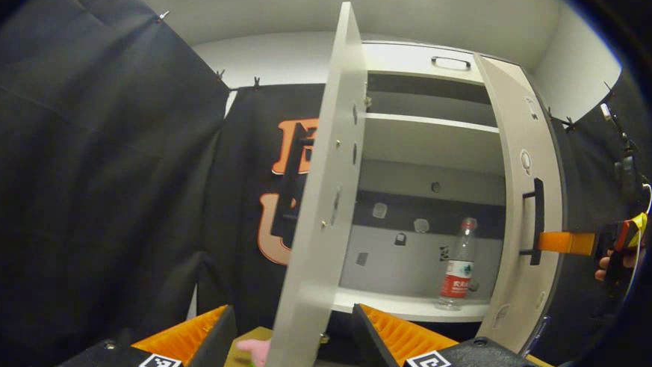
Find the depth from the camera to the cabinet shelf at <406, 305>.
around 47.3 centimetres

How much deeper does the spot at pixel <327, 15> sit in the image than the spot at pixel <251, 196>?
around 63.0 centimetres

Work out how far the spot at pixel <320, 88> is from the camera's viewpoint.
around 110.0 centimetres

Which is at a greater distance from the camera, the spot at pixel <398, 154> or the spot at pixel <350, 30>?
the spot at pixel <398, 154>

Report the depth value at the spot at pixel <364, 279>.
around 67.0 centimetres

